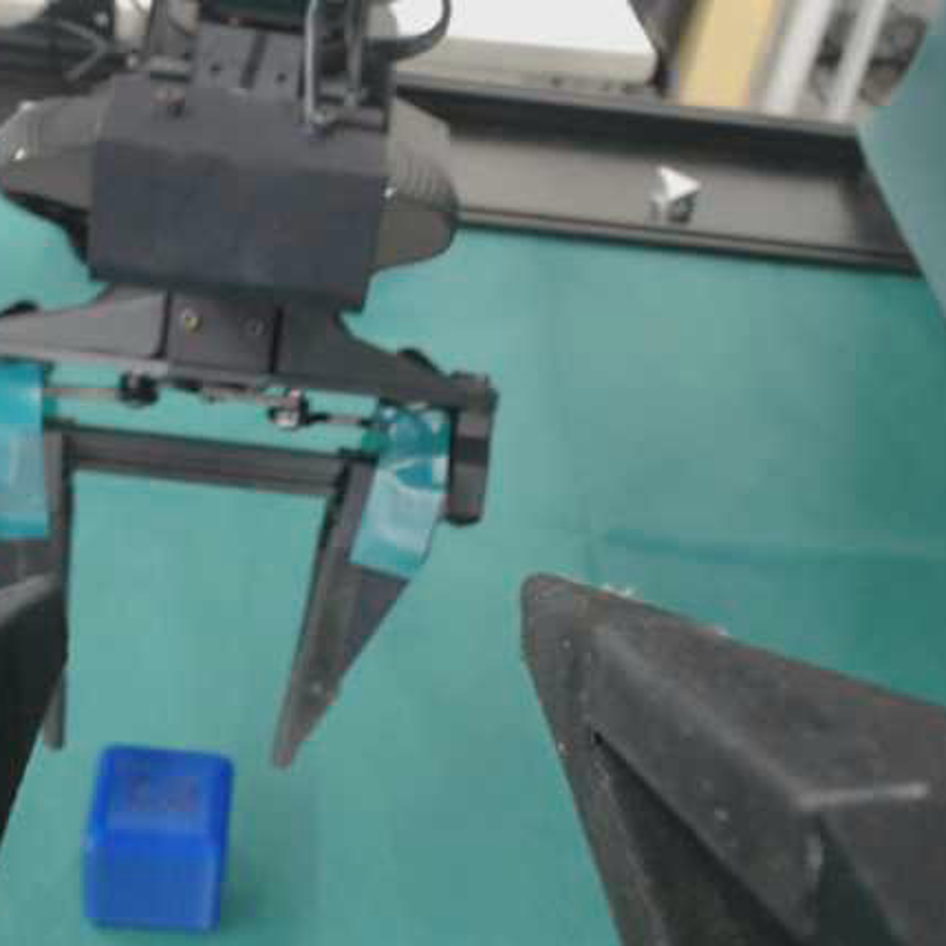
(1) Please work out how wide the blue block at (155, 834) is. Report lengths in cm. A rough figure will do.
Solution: Approximately 4 cm.
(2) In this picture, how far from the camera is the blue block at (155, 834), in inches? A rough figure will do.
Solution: 15 in.
